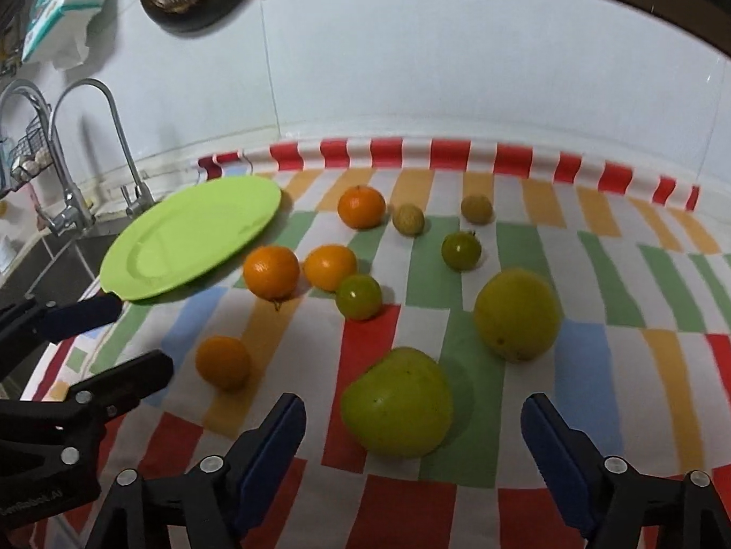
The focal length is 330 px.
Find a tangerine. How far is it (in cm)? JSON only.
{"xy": [362, 203], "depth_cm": 26.4}
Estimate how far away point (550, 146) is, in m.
0.333
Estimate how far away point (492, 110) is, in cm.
32.7
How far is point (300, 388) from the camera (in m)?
0.173
